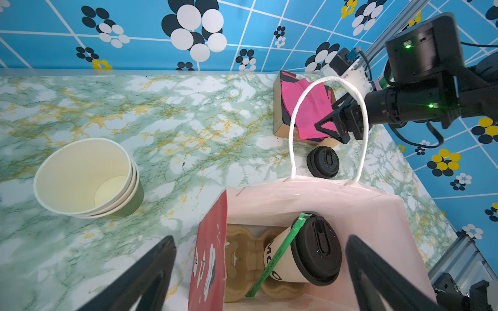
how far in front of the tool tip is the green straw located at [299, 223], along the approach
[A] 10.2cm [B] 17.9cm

A

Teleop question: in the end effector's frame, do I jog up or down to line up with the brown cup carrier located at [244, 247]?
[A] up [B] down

B

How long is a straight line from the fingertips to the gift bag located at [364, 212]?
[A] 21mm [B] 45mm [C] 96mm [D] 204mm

D

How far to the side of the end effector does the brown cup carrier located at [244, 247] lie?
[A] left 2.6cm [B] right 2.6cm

A

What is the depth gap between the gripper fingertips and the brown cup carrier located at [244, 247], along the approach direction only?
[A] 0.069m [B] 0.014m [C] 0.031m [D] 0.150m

D

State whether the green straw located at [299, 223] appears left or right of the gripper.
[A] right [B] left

A

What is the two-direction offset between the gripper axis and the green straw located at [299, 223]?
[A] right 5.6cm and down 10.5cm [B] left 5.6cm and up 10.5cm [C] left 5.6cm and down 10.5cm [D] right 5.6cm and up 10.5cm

A

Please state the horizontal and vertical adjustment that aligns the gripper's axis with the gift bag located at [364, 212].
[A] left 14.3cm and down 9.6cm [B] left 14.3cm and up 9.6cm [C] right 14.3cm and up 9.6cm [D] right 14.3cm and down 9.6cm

D

